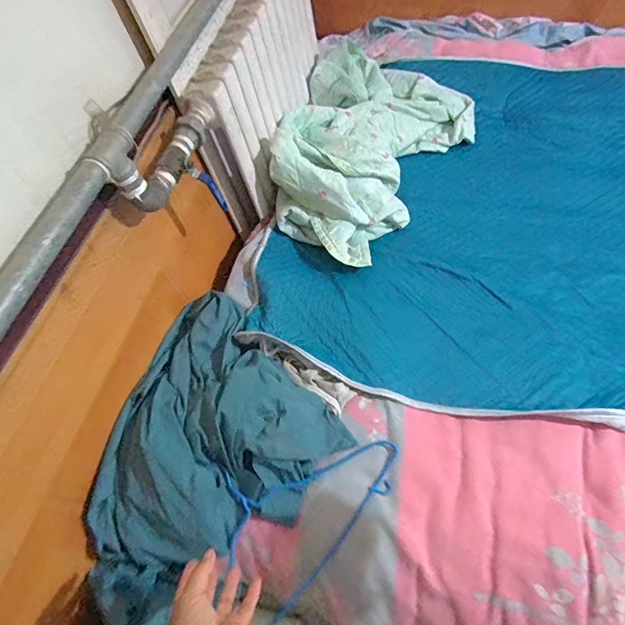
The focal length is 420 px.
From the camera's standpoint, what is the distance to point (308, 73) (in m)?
1.227

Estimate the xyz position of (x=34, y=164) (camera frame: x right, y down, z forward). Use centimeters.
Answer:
(-37.3, -19.9, 56.3)

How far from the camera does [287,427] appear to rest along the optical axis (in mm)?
671

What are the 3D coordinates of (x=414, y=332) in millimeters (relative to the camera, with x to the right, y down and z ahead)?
(195, 37, 802)

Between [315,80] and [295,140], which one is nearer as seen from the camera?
[295,140]

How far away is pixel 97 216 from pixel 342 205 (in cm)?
47.8

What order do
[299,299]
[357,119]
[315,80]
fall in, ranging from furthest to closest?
[315,80]
[357,119]
[299,299]

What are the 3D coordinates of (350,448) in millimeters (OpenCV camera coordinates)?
(61, 222, 682)

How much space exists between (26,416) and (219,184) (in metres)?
0.595

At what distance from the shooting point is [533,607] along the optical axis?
1.948 ft

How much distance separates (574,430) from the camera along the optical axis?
687 millimetres

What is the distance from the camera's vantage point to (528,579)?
1.959ft

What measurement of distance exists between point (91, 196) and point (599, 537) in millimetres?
846

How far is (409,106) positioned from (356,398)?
816mm

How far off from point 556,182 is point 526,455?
2.279 ft

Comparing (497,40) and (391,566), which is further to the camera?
(497,40)

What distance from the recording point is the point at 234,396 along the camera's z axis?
65.8 centimetres

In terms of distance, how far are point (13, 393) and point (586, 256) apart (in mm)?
1049

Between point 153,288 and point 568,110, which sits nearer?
point 153,288

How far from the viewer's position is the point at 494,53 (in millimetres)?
1286

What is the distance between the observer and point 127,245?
2.299 ft

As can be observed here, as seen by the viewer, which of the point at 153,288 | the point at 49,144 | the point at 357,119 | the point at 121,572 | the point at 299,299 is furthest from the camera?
the point at 357,119

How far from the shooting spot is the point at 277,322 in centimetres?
82.9
